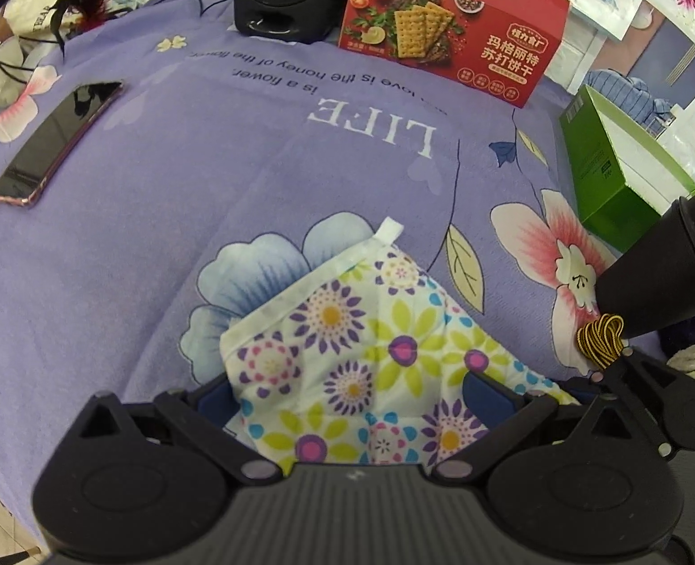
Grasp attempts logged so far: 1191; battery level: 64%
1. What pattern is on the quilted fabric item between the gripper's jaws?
Colorful flowers on white
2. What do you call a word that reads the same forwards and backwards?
It is called a palindrome.
3. Find the distance between the red cracker box at column 455, row 42 and the camera. (in inches)
About 10.9in.
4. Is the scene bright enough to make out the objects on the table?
Yes, the lighting is even and the objects are easy to make out.
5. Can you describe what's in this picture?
A black gripper is at a flower-patterned quilted item on a purple tablecloth, with a phone, a red cracker box and an open green box around it.
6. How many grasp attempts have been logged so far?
1191 grasp attempts
7. If you measured from the camera, would the quilted floral oven mitt at column 357, row 351 or the point at column 281, row 13 be closer?
The quilted floral oven mitt is closer.
8. What's the distance from my viewpoint to the open green box at column 616, row 159 in inches?
The depth is 8.3in.
